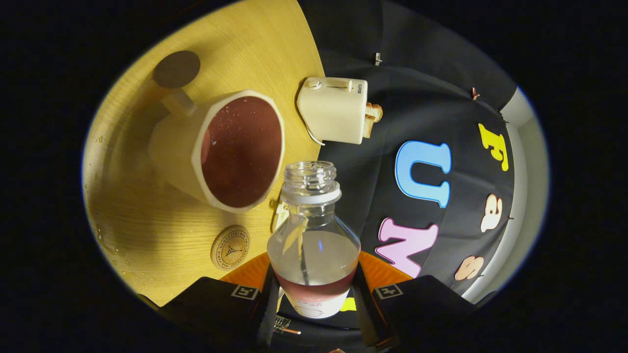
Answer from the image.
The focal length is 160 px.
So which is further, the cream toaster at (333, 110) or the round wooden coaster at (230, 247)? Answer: cream toaster
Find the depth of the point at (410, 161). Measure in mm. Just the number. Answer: 600
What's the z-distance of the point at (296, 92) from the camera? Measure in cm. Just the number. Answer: 32.0
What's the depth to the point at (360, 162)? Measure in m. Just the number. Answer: 0.636
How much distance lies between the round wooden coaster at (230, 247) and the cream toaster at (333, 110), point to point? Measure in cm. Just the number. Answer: 35.1
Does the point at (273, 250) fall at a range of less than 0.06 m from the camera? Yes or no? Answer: No.
